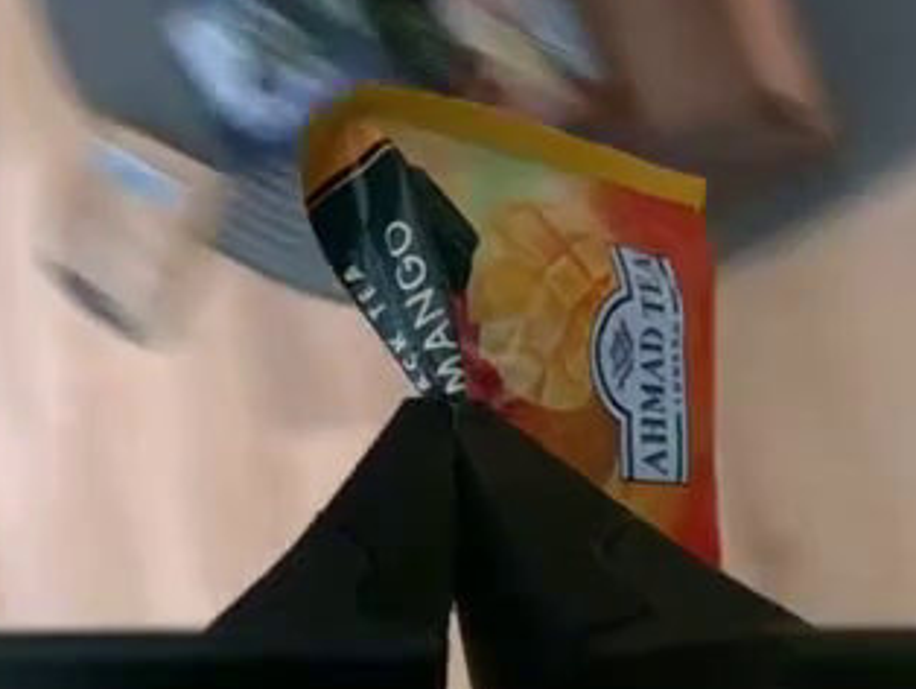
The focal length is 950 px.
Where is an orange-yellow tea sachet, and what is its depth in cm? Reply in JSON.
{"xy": [514, 237], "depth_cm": 12.4}
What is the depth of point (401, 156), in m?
0.121
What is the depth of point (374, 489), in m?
0.081
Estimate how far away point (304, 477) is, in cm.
30.7
